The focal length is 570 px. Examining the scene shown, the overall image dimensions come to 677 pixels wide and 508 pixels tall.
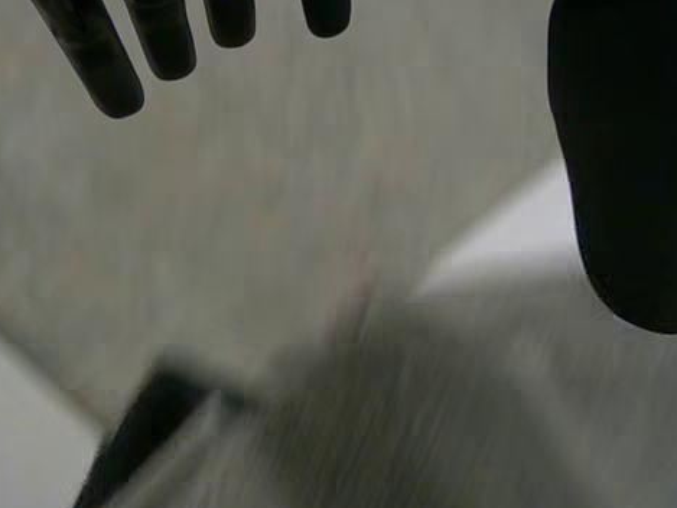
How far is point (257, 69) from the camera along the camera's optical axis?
0.515 m

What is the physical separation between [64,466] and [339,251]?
30.4 cm

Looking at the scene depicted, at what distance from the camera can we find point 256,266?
55.5 cm

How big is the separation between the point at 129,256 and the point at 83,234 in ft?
0.146

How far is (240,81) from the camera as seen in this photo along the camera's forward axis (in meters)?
0.514

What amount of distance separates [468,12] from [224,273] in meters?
0.351

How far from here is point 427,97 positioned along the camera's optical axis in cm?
55.7

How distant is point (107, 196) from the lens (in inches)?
20.09

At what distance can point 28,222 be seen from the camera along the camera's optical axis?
50.0 cm

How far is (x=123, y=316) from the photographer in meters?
0.537

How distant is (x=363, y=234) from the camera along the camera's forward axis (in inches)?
22.53

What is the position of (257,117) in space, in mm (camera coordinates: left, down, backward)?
(76, -128, -525)

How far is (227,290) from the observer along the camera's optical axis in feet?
1.816

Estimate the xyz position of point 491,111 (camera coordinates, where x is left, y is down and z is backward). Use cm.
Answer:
(-15.7, -14.6, -57.6)

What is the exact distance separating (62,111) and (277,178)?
197mm

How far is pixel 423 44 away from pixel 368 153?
0.391 ft

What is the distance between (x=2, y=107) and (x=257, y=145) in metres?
0.219

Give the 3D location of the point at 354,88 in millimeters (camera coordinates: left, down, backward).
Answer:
(-15, -159, -539)
